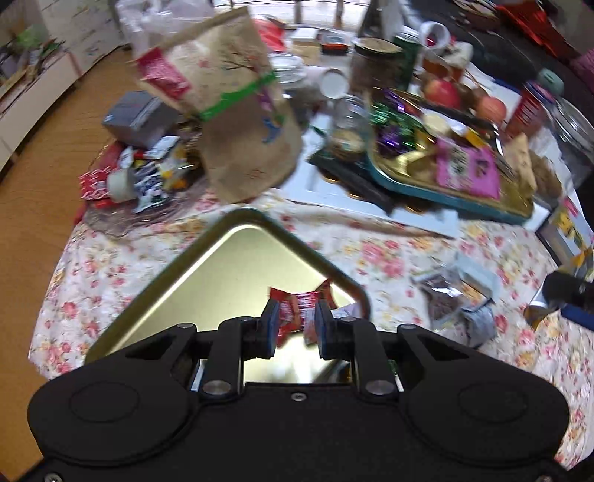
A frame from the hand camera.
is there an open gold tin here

Yes

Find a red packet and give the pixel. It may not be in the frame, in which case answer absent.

297,308

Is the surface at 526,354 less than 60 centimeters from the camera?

Yes

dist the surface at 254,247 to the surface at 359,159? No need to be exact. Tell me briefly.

Somewhere around 18 centimeters.

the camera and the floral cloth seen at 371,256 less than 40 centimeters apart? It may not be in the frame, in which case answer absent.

Yes

